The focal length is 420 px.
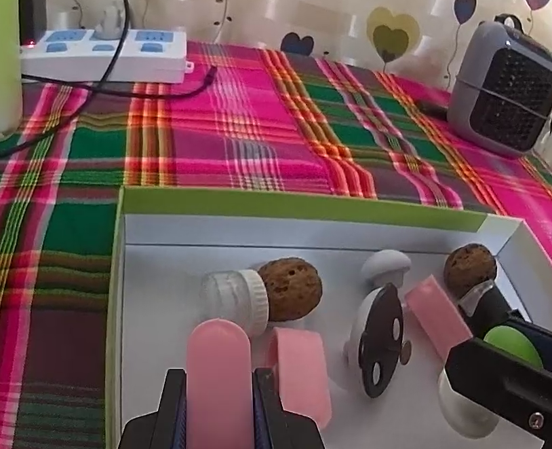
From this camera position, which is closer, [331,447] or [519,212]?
[331,447]

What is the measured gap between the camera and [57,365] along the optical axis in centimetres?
13.6

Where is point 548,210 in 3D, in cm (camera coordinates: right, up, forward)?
(27.3, 2.3, 35.4)

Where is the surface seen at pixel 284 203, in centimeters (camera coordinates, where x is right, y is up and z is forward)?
(0.4, 1.0, 19.1)

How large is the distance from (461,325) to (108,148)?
0.721ft

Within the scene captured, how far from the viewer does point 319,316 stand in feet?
0.610

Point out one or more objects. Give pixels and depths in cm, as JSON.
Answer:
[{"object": "pink clip-like case", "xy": [219, 411], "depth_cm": 9.9}, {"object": "charger", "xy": [32, 8], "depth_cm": 27.4}, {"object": "black disc toy", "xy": [382, 350], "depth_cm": 15.6}, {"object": "white mushroom", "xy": [385, 265], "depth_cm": 19.0}, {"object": "white tray", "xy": [307, 214], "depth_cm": 19.8}, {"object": "cork ball", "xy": [290, 279], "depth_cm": 16.6}]

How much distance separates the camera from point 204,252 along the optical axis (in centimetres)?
19.5

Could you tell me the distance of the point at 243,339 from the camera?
11.1 cm

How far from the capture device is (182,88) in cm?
32.8

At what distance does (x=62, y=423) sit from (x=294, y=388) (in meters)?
0.083

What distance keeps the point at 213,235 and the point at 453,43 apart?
1.589ft

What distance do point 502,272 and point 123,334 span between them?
0.232 meters

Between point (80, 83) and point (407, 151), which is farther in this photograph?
point (407, 151)

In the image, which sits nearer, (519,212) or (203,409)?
(203,409)

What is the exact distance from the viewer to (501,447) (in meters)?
0.157

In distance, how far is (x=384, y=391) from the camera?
165mm

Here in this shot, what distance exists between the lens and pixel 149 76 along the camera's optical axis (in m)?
0.321
